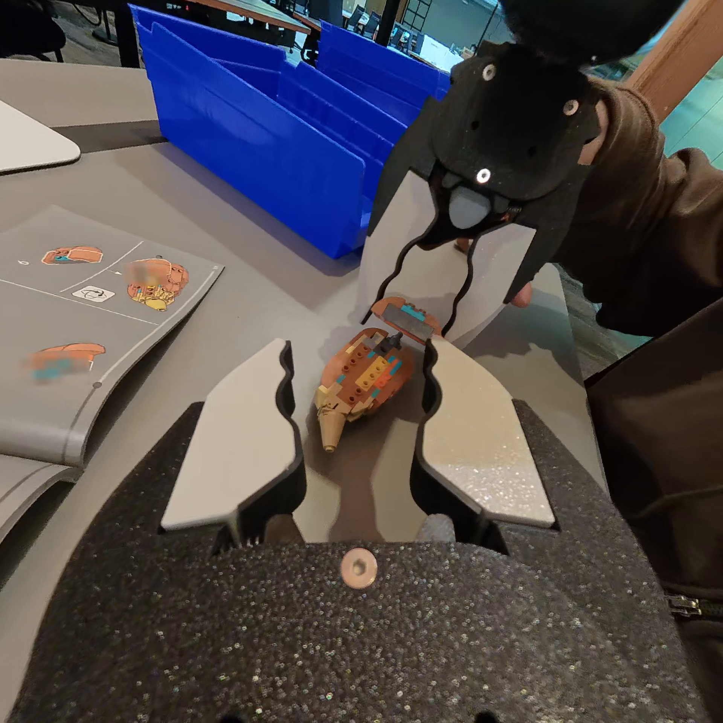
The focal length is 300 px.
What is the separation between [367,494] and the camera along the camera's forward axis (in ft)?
0.603

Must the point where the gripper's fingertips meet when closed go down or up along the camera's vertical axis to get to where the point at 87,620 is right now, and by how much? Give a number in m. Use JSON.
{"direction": "down", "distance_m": 0.050}

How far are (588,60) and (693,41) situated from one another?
1.732 meters

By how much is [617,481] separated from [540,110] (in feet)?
0.956

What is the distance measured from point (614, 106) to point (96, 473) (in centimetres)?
34.8

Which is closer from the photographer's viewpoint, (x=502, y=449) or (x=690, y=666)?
(x=502, y=449)

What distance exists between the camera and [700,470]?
0.211 meters

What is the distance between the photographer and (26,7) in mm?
1278

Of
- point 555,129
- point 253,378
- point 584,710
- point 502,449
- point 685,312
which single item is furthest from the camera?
point 685,312

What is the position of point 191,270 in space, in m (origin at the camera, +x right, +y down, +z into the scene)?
(-0.136, -0.072, 0.242)

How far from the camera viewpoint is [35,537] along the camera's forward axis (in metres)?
0.124

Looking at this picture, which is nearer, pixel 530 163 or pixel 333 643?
pixel 333 643

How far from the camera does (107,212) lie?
0.826 ft

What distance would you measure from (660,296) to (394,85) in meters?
0.548

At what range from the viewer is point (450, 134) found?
0.152 m

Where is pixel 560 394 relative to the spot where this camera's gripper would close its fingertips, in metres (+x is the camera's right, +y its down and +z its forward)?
(0.213, 0.045, 0.179)

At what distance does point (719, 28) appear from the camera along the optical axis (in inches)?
39.36

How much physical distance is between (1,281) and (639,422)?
464 millimetres

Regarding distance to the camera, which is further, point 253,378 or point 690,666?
point 690,666

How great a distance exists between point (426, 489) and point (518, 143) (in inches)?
6.56

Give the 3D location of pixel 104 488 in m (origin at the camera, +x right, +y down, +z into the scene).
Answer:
(-0.120, 0.059, 0.141)

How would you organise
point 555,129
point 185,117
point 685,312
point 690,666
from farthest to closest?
point 185,117 → point 685,312 → point 690,666 → point 555,129

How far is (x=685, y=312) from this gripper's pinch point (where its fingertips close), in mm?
349

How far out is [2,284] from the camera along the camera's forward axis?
0.548ft

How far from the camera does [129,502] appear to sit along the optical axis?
0.064 metres

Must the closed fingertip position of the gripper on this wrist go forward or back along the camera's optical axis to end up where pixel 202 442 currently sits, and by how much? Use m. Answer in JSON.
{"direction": "back", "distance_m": 0.067}

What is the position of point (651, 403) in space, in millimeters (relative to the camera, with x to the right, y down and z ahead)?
(251, 36, 263)
